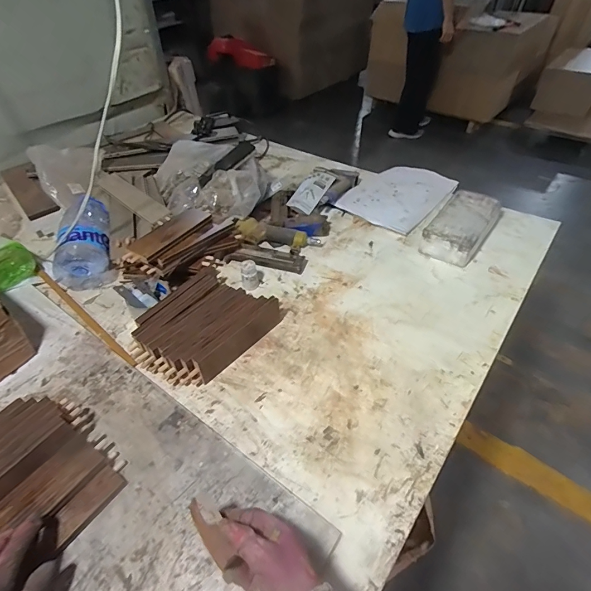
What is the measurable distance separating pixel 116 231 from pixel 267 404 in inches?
21.21

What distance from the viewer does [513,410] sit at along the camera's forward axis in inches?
63.03

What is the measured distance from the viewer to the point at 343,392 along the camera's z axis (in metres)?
0.609

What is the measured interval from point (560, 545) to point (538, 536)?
6.1 cm

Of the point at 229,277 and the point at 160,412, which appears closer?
the point at 160,412

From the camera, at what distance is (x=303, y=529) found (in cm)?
45.9

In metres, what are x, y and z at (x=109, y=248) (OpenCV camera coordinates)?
(-0.432, -0.108, 0.834)

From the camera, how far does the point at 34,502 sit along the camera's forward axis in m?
0.458

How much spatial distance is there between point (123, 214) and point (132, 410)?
1.825 feet

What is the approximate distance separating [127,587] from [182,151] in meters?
0.904

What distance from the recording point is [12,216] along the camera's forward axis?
1.021m

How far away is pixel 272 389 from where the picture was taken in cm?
61.7

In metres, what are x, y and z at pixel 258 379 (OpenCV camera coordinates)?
(-0.063, 0.144, 0.634)

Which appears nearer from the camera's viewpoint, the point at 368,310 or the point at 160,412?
the point at 160,412

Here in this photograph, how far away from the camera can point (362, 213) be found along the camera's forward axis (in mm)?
964

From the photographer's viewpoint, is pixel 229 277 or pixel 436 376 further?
pixel 229 277

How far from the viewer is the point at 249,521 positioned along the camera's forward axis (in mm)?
402

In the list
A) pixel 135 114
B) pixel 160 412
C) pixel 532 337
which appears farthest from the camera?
pixel 532 337

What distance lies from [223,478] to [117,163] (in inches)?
38.05

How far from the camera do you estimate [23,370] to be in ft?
2.134

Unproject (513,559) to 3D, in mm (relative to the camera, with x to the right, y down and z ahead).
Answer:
(670, 815, 1186)

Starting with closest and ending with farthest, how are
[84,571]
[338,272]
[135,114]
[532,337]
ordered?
[84,571] < [338,272] < [135,114] < [532,337]

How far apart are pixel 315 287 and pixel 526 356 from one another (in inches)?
56.30
